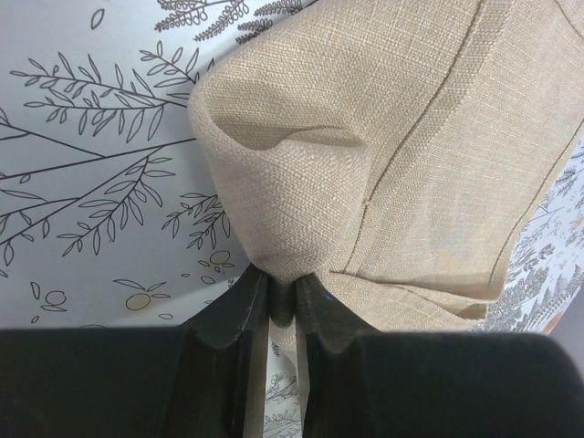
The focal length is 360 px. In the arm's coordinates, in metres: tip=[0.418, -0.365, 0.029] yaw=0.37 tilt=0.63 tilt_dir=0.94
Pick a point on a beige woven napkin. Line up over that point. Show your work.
Beige woven napkin: at (386, 140)
Where the gripper would land: (273, 256)
Gap right in the image ≈ 0.055 m
Gap up in the image ≈ 0.043 m
Image right, in the arm's axes = (cos(yaw), sin(yaw)) = (cos(0.37), sin(0.37)) = (0.932, 0.362)
Image up, in the arm's axes = (-sin(yaw), cos(yaw)) = (-0.362, 0.932)
Move = gap right * image right + gap up * image up = 0.055 * (0.932, 0.362) + 0.043 * (-0.362, 0.932) = (0.036, 0.060) m
New position = tip + move = (0.418, -0.365) + (0.036, 0.060) = (0.454, -0.305) m
Distance to move = sqrt(0.036^2 + 0.060^2) = 0.070 m
Lined up before moving (within 0.02 m)? 0.070 >= 0.02, so no
